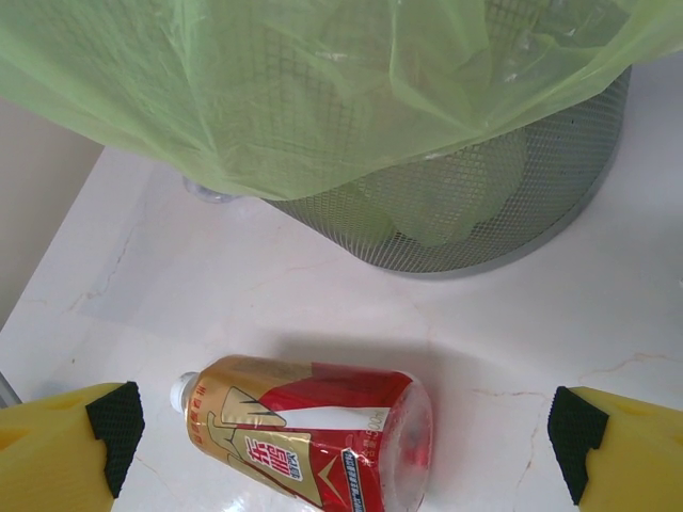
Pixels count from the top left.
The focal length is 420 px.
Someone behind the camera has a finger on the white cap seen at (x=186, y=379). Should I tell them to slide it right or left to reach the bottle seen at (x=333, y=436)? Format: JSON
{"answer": "right"}
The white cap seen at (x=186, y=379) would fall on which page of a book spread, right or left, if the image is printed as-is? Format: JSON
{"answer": "left"}
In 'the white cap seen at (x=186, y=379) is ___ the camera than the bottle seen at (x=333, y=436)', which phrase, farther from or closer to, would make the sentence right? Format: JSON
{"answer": "farther from"}
